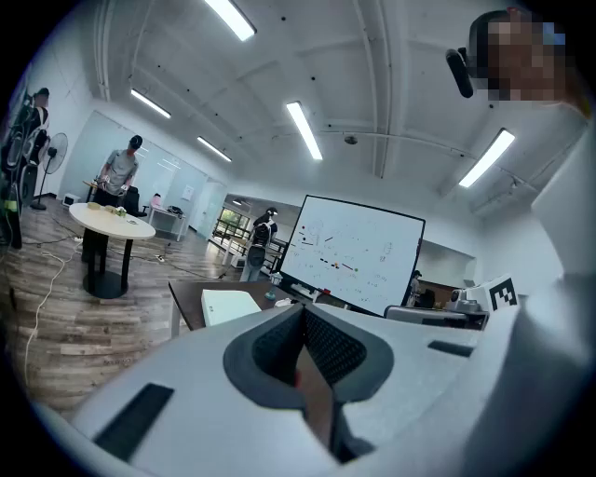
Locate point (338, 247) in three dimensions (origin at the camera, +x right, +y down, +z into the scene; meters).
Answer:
(0.344, 0.113, 1.240)

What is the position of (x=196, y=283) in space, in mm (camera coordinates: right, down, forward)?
(-584, 274, 659)

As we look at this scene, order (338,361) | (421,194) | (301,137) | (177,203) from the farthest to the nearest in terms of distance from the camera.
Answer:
(177,203)
(301,137)
(421,194)
(338,361)

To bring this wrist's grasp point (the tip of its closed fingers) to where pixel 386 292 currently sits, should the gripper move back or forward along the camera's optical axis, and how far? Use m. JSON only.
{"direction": "forward", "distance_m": 0.875}

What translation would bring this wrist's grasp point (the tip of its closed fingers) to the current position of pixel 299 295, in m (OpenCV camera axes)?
(-0.030, 1.344, 2.958)

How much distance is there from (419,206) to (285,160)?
4.016 metres

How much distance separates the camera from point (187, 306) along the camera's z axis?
45.2 centimetres

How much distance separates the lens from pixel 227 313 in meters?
0.468

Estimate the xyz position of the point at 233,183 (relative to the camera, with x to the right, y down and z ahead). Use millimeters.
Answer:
(-2730, -2115, 5227)

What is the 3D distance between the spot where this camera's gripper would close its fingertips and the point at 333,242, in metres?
1.198

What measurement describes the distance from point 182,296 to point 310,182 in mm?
3822

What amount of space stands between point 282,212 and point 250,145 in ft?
8.731

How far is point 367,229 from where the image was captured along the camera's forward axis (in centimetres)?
116.5

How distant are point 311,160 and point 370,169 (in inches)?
66.39

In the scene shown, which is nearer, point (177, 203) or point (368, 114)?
point (368, 114)

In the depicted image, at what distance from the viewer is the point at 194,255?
2908 mm

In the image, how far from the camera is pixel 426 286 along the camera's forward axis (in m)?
2.842

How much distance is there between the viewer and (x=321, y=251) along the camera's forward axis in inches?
51.16

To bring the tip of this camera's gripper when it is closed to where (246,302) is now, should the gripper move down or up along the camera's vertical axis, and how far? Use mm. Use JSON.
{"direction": "down", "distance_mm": 269}

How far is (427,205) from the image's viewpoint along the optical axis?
251.2 centimetres

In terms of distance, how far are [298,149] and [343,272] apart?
3.791m

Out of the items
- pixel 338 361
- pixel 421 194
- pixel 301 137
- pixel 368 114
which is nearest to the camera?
pixel 338 361

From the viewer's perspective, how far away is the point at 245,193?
4794 mm

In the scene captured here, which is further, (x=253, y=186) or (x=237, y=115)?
(x=253, y=186)

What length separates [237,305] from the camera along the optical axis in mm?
558

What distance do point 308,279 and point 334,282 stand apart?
248 mm

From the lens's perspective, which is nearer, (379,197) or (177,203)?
(379,197)
